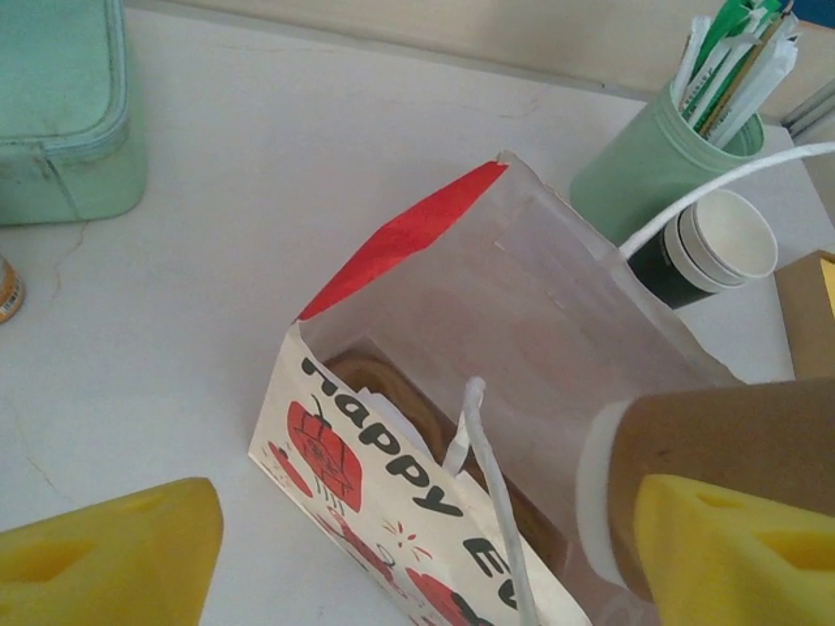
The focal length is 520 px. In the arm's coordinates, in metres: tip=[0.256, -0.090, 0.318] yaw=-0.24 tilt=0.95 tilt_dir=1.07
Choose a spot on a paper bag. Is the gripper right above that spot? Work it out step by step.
Paper bag: pixel (491, 283)
Going straight down, the gripper lands at: (283, 546)
Error right in the image ≈ 0.077 m
Error up in the image ≈ 0.121 m
Image right, in the arm's axes = (cos(yaw), sin(yaw)) = (cos(-0.24), sin(-0.24)) = (0.971, -0.238)
Image up, in the arm's axes = (-sin(yaw), cos(yaw)) = (0.238, 0.971)
Move = error right × image right + error up × image up = 0.077 × (0.971, -0.238) + 0.121 × (0.238, 0.971) = (0.104, 0.099) m
Goal = tip + move = (0.256, -0.090) + (0.104, 0.099) = (0.360, 0.009) m
Distance to move = √(0.104² + 0.099²) = 0.144 m
Lined up (within 0.02 m)? 0.144 ≥ 0.02, so no
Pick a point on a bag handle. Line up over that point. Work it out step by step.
Bag handle: pixel (500, 496)
Going straight down, the gripper lands at: (283, 546)
Error right in the image ≈ 0.028 m
Error up in the image ≈ 0.005 m
Image right, in the arm's axes = (cos(yaw), sin(yaw)) = (cos(-0.24), sin(-0.24)) = (0.971, -0.238)
Image up, in the arm's axes = (-sin(yaw), cos(yaw)) = (0.238, 0.971)
Move = error right × image right + error up × image up = 0.028 × (0.971, -0.238) + 0.005 × (0.238, 0.971) = (0.028, -0.002) m
Goal = tip + move = (0.256, -0.090) + (0.028, -0.002) = (0.284, -0.092) m
Distance to move = √(0.028² + (-0.002)²) = 0.028 m
Already lined up (within 0.02 m)? 0.028 ≥ 0.02, so no
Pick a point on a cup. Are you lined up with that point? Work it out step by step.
Cup: pixel (718, 247)
Going straight down, the gripper lands at: (283, 546)
Error right in the image ≈ 0.316 m
Error up in the image ≈ 0.220 m
Image right, in the arm's axes = (cos(yaw), sin(yaw)) = (cos(-0.24), sin(-0.24)) = (0.971, -0.238)
Image up, in the arm's axes = (-sin(yaw), cos(yaw)) = (0.238, 0.971)
Move = error right × image right + error up × image up = 0.316 × (0.971, -0.238) + 0.220 × (0.238, 0.971) = (0.359, 0.138) m
Goal = tip + move = (0.256, -0.090) + (0.359, 0.138) = (0.615, 0.048) m
Distance to move = √(0.359² + 0.138²) = 0.385 m
Lined up (within 0.02 m)? 0.385 ≥ 0.02, so no
